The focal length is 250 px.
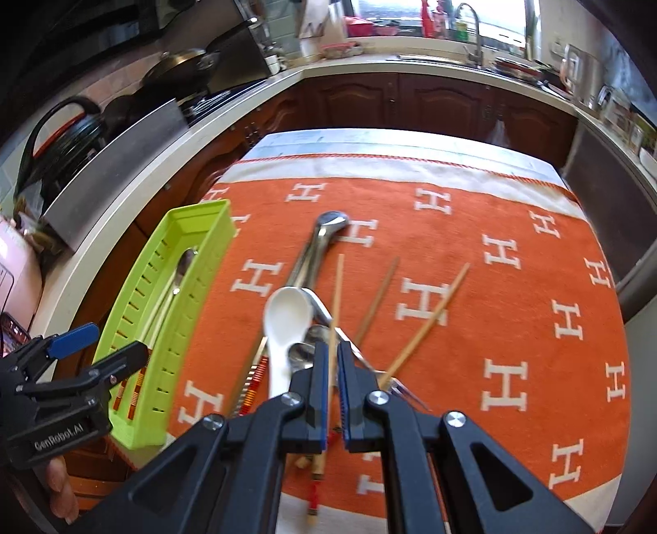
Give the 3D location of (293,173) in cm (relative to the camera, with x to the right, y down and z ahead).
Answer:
(-5.7, -17.7, 37.5)

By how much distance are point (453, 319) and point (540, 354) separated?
0.100m

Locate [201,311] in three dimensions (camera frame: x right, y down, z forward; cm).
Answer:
(-14.1, 3.2, 25.2)

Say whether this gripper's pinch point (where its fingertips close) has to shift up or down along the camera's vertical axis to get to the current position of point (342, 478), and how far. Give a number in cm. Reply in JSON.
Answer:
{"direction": "down", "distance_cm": 11.0}

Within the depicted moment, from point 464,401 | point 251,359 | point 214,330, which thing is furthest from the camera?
point 214,330

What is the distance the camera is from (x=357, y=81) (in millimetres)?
690

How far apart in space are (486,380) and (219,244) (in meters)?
0.311

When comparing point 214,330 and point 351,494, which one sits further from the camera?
point 214,330

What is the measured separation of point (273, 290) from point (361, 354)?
111 millimetres

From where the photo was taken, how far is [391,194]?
0.310 m

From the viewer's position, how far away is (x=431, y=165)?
0.339m

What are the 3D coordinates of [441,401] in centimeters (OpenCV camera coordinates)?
(8.8, 9.3, 16.8)

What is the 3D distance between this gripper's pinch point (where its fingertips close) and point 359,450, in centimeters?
6.6

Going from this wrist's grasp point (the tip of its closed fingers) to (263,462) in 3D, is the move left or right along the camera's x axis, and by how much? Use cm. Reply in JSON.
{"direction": "left", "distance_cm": 1.7}

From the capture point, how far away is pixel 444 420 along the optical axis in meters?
0.063

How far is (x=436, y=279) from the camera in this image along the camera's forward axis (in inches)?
9.07

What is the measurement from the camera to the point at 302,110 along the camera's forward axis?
0.793 m

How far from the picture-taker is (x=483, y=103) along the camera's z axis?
0.598 m

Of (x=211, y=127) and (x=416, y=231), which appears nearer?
(x=416, y=231)

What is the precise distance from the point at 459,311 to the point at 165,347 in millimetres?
273

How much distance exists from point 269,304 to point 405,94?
0.898 meters

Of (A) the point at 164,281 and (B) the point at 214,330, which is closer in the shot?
(B) the point at 214,330

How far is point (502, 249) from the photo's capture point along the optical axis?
23.6cm

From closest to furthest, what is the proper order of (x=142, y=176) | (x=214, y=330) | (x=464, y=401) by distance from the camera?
(x=464, y=401) → (x=214, y=330) → (x=142, y=176)

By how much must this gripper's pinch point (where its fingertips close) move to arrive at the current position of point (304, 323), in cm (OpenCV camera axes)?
(-2.2, -0.1, 8.8)

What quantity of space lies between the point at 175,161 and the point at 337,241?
0.344 m

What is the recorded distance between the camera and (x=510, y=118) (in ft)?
1.931
